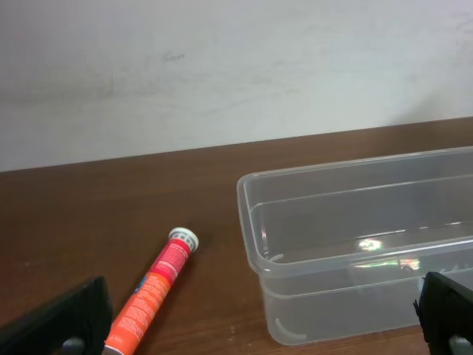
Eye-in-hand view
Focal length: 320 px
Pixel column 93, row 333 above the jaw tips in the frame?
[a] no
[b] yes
[a] no
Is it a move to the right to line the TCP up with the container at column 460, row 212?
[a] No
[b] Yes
[b] Yes
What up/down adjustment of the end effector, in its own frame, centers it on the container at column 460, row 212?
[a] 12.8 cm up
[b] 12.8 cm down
[b] 12.8 cm down
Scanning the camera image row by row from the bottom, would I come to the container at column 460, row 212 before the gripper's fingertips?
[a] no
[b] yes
[a] no
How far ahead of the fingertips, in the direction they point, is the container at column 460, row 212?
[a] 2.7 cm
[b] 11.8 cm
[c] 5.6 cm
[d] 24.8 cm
[d] 24.8 cm
